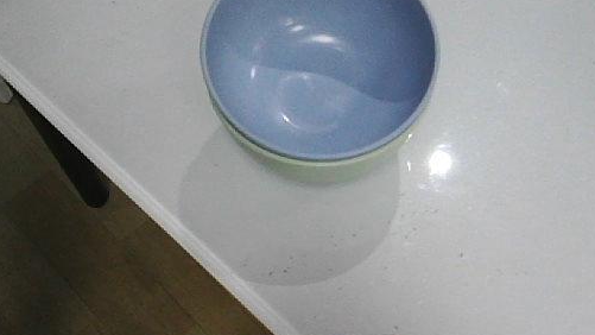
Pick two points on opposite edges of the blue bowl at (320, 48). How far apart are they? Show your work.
Real size: about 13.3 cm
Edge pixels: (201, 57), (435, 57)
Size in pixels = 435 - 201 = 234 px
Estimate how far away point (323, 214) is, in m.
0.367
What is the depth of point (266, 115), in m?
0.372
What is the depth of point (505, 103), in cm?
40.1
